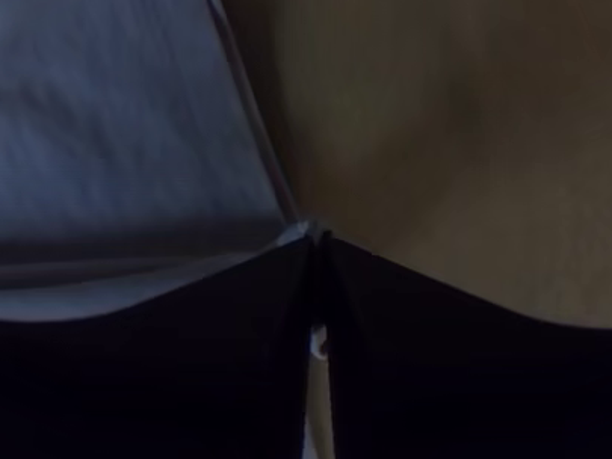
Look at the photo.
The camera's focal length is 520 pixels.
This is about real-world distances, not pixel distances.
Going straight from pixel column 487, row 136 to pixel column 348, row 266 covers 0.071 metres.
Going straight from pixel column 171, row 148 to pixel column 562, row 139 covers 0.108 metres.
The photo places pixel column 348, row 266 at a depth of 0.085 metres.
